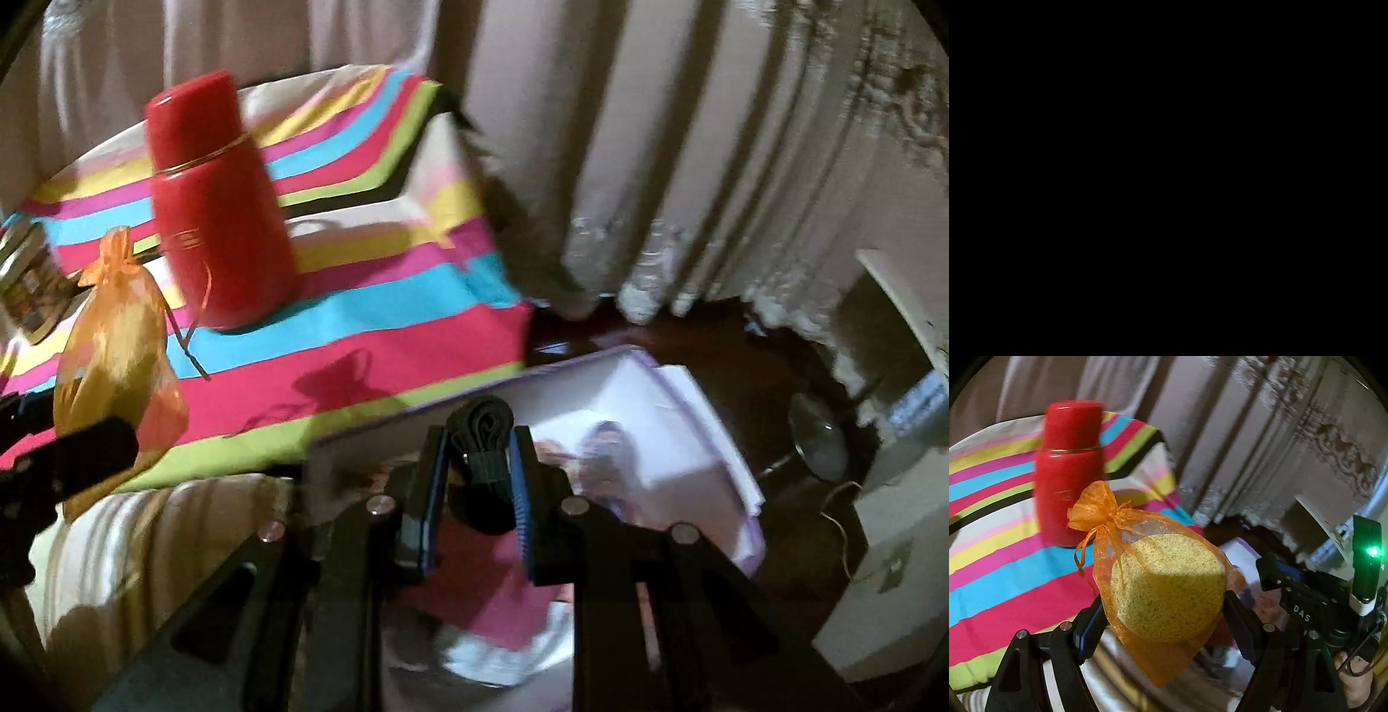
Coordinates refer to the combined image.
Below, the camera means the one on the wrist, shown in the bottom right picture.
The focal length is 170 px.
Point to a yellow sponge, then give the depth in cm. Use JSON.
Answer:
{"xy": [1167, 589], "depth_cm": 9.9}

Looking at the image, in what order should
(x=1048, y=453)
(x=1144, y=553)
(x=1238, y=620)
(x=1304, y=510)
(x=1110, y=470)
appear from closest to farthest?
(x=1238, y=620)
(x=1144, y=553)
(x=1048, y=453)
(x=1110, y=470)
(x=1304, y=510)

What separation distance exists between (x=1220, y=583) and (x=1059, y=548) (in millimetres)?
269

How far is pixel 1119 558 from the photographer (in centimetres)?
10.4

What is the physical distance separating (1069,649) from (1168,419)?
0.714 m

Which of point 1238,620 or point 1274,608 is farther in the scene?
point 1274,608

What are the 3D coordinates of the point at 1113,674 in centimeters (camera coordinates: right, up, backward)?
(-5.6, -14.0, -12.3)

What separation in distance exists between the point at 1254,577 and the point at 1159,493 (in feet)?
1.134

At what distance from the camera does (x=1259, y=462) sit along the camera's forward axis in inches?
42.03

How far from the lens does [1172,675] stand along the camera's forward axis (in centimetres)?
8.5

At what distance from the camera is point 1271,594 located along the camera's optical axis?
1.291 feet

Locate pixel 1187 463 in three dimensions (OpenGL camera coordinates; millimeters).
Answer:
(99, 368, -838)

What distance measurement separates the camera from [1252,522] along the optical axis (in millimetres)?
1712

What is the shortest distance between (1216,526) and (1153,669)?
1597mm

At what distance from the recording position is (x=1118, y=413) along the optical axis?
1.655 feet

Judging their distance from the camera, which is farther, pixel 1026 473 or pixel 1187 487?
pixel 1187 487

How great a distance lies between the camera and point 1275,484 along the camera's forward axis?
137.8 centimetres

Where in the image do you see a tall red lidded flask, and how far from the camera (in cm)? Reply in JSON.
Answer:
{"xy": [1070, 470], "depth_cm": 17.9}

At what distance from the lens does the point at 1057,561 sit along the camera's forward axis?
23.9cm
